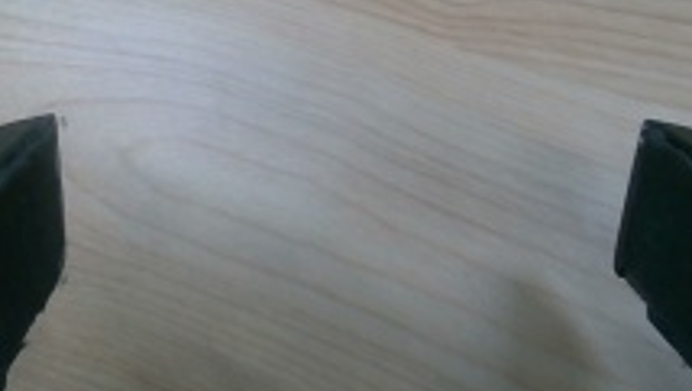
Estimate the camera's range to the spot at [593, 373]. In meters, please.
0.116 m
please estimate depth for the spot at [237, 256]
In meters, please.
0.122 m
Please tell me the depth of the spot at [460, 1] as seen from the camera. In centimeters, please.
14.6 cm
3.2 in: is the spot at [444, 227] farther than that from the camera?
yes
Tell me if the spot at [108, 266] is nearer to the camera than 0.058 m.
no
